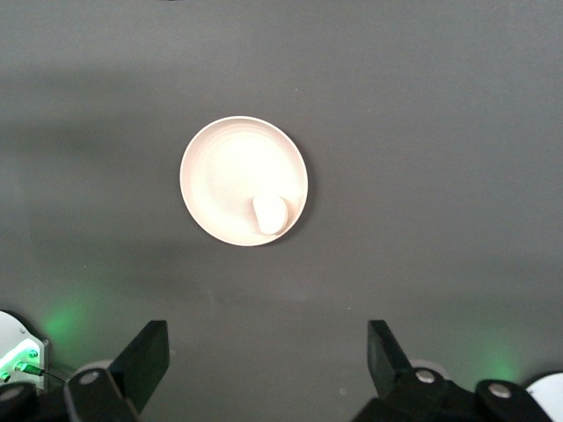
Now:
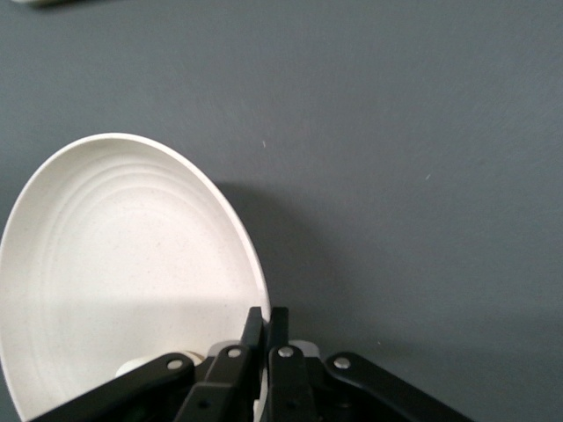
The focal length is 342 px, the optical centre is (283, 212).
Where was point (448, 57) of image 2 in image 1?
[379, 59]
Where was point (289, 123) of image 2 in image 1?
[307, 83]
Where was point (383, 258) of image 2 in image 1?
[344, 147]
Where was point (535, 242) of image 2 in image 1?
[404, 142]
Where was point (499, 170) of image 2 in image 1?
[394, 111]
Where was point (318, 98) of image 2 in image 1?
[321, 72]
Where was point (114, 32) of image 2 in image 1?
[215, 23]
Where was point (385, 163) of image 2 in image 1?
[348, 105]
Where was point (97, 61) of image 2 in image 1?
[205, 39]
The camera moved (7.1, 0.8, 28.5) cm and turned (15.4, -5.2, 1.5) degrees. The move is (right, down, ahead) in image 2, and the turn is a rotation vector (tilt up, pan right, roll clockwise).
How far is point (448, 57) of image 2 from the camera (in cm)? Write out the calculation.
In image 1: (379, 59)
Lens distortion: small
Corrected for the turn = (379, 59) rotated by (-15.4, 5.2, -1.5) degrees = (402, 154)
Disparity in y = 154 - 57 = 97 px
Pixels from centre = 154 - 212 = -58 px
Depth = (focal length * move down - pixels from centre * move ahead) / disparity = (342 * 0.8 - (-58) * 28.5) / 97 = (273.6 - (-1653)) / 97 = 1926.6 / 97 = 19.9 cm
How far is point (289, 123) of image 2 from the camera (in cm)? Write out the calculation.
In image 1: (307, 83)
Lens distortion: small
Corrected for the turn = (307, 83) rotated by (-15.4, 5.2, -1.5) degrees = (334, 179)
Disparity in y = 179 - 123 = 56 px
Pixels from centre = 179 - 212 = -33 px
Depth = (focal length * move down - pixels from centre * move ahead) / disparity = (342 * 0.8 - (-33) * 28.5) / 56 = (273.6 - (-940.5)) / 56 = 1214.1 / 56 = 21.7 cm
